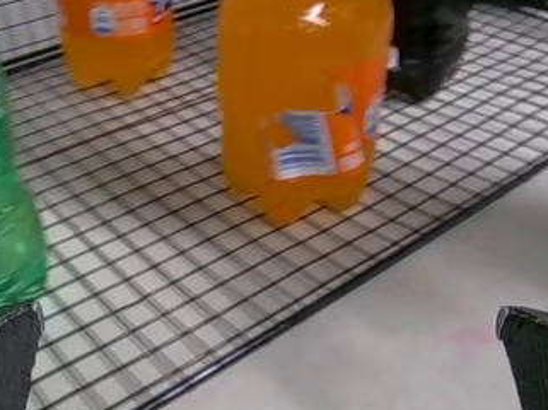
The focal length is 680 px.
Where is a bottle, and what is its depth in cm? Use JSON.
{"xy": [306, 12], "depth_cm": 21.8}
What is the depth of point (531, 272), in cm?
23.7
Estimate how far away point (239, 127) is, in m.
0.25
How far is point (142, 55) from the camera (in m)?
0.35
